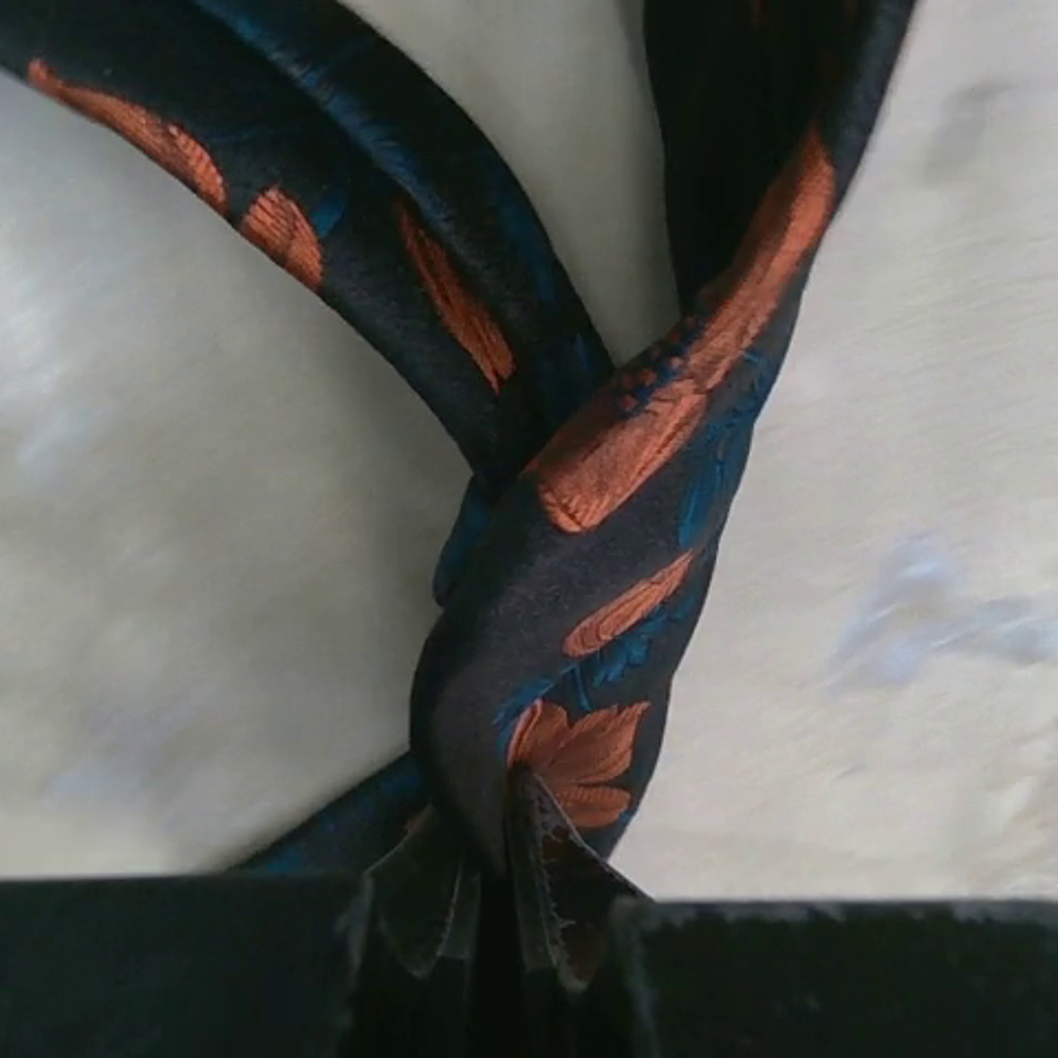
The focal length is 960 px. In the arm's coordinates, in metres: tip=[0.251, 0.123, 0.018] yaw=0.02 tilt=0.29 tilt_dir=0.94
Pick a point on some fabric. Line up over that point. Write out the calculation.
Fabric: at (272, 100)
Spot straight below the gripper: (484, 726)
Error right in the picture ≈ -0.023 m
Error up in the picture ≈ 0.093 m
Picture right, in the arm's axes = (cos(yaw), sin(yaw)) = (cos(0.02), sin(0.02)) = (1.000, 0.020)
Picture up, in the arm's axes = (-sin(yaw), cos(yaw)) = (-0.020, 1.000)
Move = error right × picture right + error up × picture up = -0.023 × (1.000, 0.020) + 0.093 × (-0.020, 1.000) = (-0.025, 0.093) m
New position = tip + move = (0.251, 0.123) + (-0.025, 0.093) = (0.226, 0.216) m
Distance to move = √((-0.025)² + 0.093²) = 0.096 m
Already lined up (within 0.02 m)? 0.096 ≥ 0.02, so no
